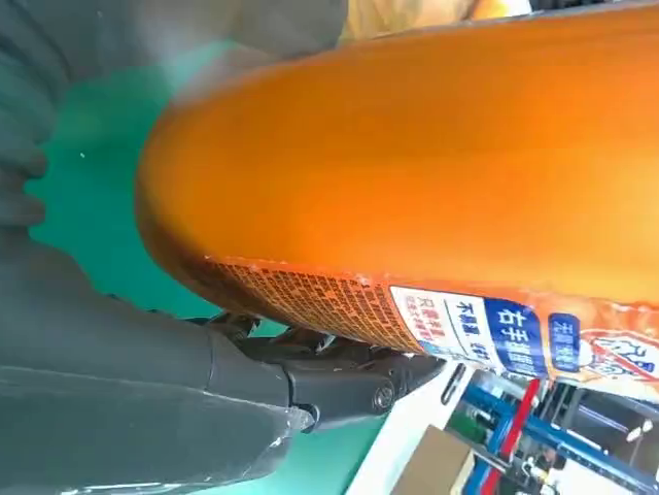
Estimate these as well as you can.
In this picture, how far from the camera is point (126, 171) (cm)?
27 cm

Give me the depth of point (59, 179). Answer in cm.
24 cm

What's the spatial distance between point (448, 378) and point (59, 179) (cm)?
102 cm

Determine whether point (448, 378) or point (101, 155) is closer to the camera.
point (101, 155)

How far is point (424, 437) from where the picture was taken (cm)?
109 cm

